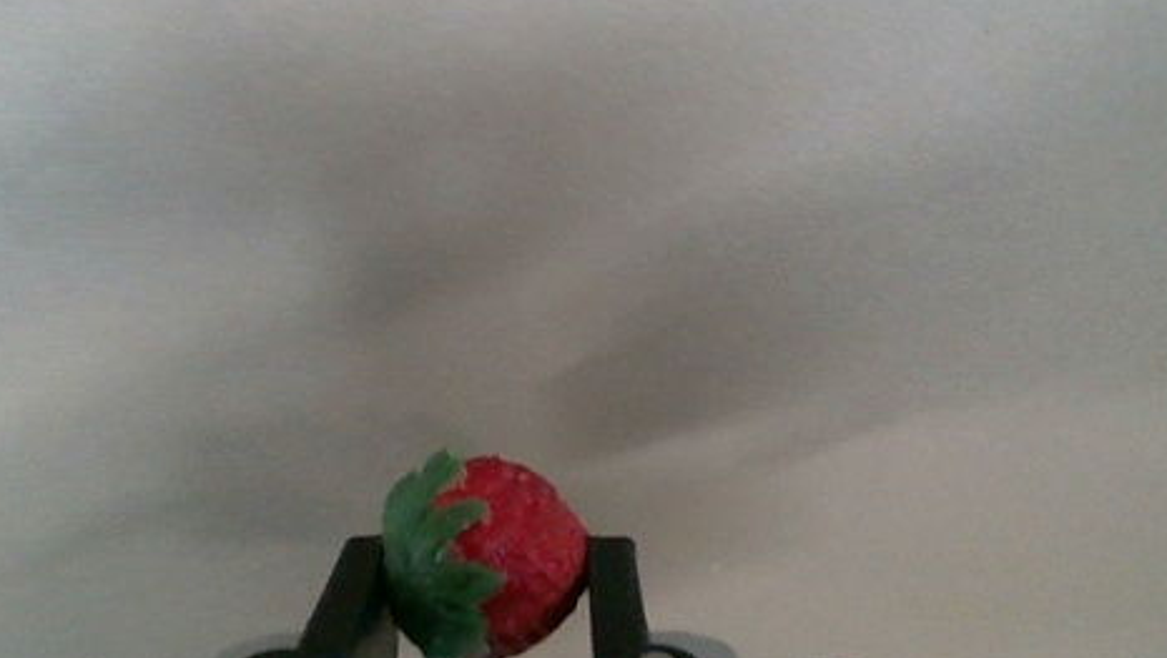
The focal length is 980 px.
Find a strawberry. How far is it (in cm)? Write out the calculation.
Position in the image: (483, 538)
Edge pixels: (386, 562), (584, 552)
Size in the image = √((584 − 386)² + (562 − 552)²) = 198 px
Physical size ≈ 3.0 cm
Depth = focal length × physical size ÷ size in the image = 980 × 3.0 ÷ 198 = 14.8 cm
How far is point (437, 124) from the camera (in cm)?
17.7
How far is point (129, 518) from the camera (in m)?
0.20
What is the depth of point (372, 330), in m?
0.19
